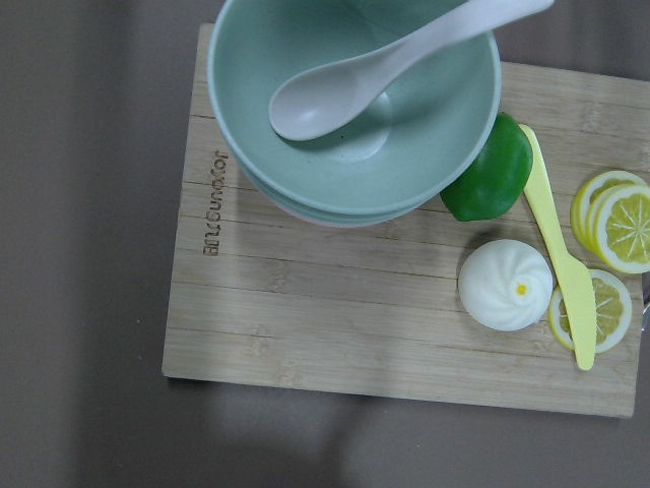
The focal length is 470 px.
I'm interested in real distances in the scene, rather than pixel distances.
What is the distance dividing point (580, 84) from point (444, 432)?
0.266 m

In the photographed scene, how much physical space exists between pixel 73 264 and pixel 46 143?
0.086 meters

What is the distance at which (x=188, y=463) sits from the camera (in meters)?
0.332

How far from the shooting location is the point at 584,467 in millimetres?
345

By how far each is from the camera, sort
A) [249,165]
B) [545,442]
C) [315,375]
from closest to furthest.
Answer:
1. [249,165]
2. [315,375]
3. [545,442]

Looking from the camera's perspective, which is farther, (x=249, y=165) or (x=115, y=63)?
(x=115, y=63)

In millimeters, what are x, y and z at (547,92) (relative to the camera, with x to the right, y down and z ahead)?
(156, -106, 330)

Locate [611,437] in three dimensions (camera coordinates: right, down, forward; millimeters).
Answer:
(211, 144, 346)

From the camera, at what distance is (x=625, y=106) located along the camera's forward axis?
33.3cm

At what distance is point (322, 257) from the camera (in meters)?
0.321

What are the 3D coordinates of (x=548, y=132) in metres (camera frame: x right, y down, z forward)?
(0.156, -0.077, 0.330)

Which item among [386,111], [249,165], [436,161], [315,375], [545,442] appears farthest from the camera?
[545,442]

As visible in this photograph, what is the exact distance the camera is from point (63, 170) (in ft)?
1.074

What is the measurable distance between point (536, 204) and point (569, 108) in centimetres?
7.4

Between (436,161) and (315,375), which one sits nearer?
(436,161)

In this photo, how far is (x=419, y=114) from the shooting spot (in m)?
0.259

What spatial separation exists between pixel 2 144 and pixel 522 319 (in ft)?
1.213

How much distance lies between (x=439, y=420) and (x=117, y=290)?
248 millimetres

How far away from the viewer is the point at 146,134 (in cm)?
33.0

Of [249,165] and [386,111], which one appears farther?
[386,111]

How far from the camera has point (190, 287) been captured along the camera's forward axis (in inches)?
12.47

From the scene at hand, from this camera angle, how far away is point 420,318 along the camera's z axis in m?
0.326

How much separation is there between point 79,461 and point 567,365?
35.0cm
